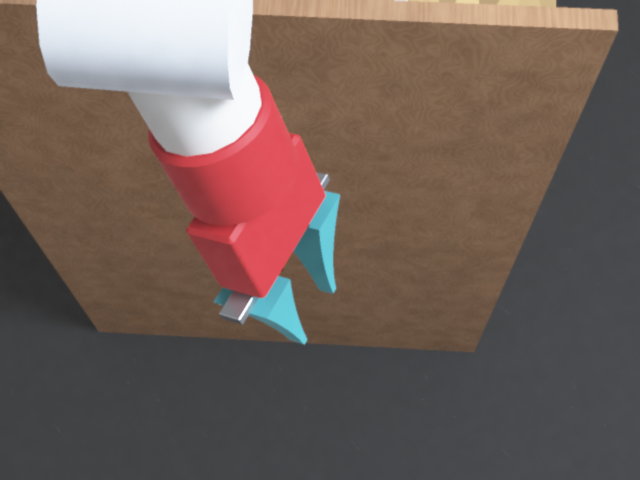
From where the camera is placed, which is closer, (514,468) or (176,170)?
(176,170)

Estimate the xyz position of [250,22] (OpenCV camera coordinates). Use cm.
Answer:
(-3.5, -10.9, 50.7)

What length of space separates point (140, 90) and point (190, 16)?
0.177 feet

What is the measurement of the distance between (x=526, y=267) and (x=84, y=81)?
4.350 feet

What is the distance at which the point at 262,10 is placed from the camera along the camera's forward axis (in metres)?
0.83

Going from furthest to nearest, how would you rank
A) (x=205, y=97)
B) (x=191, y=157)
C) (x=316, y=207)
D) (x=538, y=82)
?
(x=538, y=82) → (x=316, y=207) → (x=191, y=157) → (x=205, y=97)

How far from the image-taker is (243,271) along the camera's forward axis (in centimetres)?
56.5

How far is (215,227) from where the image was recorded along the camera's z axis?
1.812 feet

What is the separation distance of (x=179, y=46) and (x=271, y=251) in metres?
0.17

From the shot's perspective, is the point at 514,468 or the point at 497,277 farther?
the point at 514,468

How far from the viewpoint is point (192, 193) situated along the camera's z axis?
0.53m

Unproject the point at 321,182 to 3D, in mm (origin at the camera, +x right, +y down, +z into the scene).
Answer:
(1, -36, 630)

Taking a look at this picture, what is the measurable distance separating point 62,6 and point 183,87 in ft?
0.21

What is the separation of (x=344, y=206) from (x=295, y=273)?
0.762 feet

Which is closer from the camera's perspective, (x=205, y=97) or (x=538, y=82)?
(x=205, y=97)

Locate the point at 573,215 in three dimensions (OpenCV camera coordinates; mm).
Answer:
(437, -42, 1744)

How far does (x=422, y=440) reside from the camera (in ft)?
5.24

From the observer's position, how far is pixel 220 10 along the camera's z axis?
436 millimetres

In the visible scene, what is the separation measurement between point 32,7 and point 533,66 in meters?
0.43

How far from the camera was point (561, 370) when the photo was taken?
5.372 feet

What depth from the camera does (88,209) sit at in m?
1.21

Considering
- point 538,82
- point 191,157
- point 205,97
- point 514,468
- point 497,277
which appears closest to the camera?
point 205,97

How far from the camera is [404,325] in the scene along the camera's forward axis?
5.070ft
